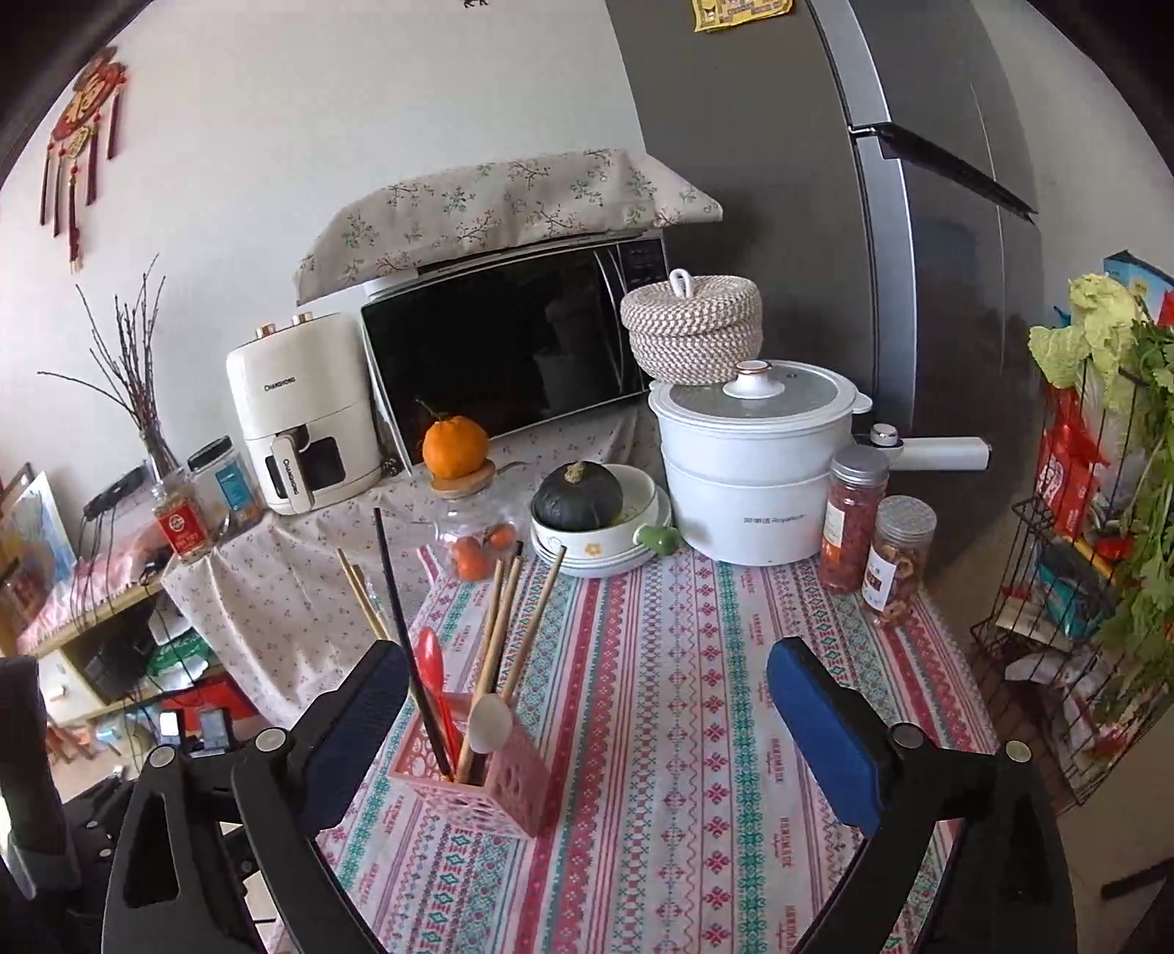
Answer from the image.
1. Compared with the pink perforated plastic basket near column 503, row 806, is the microwave near column 515, row 339 closer to the camera or farther from it?
farther
2. Compared with the wooden chopstick near column 519, row 664, is the fridge near column 878, row 183 further right or left in the photo?
right
3. At a 5 cm opening, is the squash near column 577, row 498 too wide for the gripper fingers? Reply YES or NO.
YES
4. in the frame, does the microwave near column 515, row 339 sit left or right of the fridge near column 878, row 183?
left
